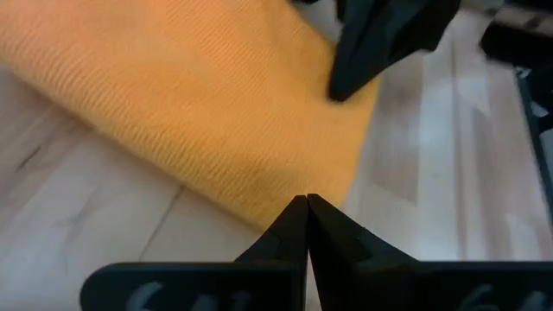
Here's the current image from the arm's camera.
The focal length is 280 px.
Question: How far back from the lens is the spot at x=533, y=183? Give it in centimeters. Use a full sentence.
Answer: In this image, the depth of the spot at x=533, y=183 is roughly 24.5 cm.

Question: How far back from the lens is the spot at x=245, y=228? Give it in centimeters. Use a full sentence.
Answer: In this image, the depth of the spot at x=245, y=228 is roughly 12.8 cm.

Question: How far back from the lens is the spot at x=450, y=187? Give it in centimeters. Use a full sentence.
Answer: In this image, the depth of the spot at x=450, y=187 is roughly 19.9 cm.

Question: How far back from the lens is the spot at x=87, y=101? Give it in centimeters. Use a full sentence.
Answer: In this image, the depth of the spot at x=87, y=101 is roughly 11.2 cm.

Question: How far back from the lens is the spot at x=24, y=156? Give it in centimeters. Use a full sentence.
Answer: In this image, the depth of the spot at x=24, y=156 is roughly 10.5 cm.

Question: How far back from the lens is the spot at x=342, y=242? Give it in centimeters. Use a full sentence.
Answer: In this image, the depth of the spot at x=342, y=242 is roughly 6.7 cm.

